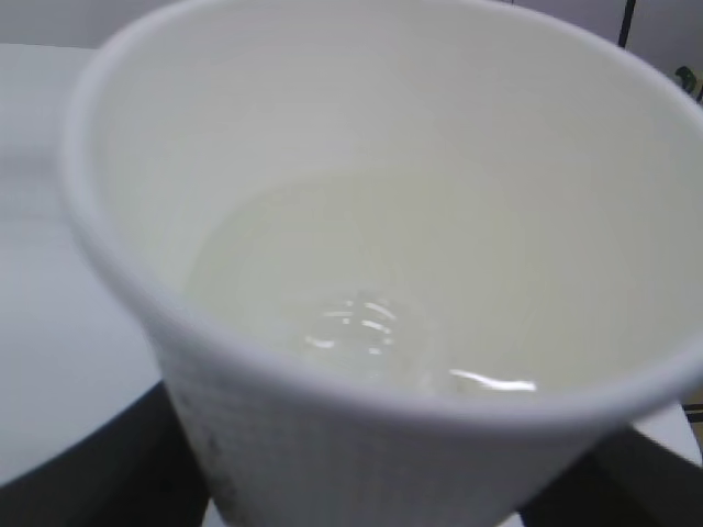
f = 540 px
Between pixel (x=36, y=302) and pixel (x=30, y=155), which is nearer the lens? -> pixel (x=36, y=302)
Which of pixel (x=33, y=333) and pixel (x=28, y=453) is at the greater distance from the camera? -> pixel (x=33, y=333)
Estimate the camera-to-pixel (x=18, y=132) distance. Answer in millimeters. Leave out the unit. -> 405
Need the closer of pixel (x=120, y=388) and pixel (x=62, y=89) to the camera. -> pixel (x=120, y=388)
